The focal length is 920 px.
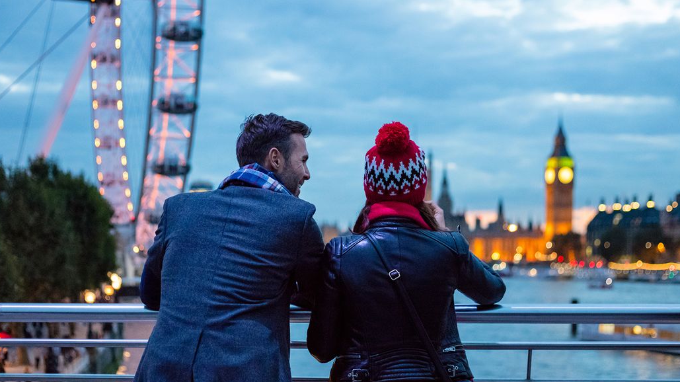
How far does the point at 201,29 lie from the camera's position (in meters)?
35.8

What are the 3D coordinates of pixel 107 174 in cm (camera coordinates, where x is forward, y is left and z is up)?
(4354, 1109, 80)

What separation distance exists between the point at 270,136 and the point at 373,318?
20.7 inches

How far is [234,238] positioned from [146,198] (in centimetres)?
4111

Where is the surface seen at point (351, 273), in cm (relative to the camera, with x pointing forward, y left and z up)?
(227, -3, -20)

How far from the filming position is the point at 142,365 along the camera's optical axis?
2185mm

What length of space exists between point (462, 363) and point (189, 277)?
717 mm

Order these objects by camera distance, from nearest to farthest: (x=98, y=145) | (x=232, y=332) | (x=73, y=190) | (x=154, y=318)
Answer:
(x=232, y=332) → (x=154, y=318) → (x=73, y=190) → (x=98, y=145)

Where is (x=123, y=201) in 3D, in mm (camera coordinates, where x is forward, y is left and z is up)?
(46136, 10947, -551)

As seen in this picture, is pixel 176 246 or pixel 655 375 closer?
pixel 176 246

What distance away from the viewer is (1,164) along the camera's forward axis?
82.2 ft

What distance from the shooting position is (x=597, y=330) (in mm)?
39228

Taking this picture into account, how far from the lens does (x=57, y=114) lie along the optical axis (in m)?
34.9

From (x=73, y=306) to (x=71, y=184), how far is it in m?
27.2

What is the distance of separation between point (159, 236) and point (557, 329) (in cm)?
4640

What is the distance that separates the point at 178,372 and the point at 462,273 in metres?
0.76

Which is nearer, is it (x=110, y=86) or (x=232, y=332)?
(x=232, y=332)

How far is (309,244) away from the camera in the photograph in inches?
88.0

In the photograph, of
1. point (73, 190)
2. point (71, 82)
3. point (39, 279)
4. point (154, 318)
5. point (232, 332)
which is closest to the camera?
point (232, 332)

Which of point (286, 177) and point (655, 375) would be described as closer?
point (286, 177)

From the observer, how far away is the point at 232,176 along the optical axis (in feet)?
7.49

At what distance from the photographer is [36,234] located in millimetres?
24156

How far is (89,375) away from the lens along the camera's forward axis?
3107 mm
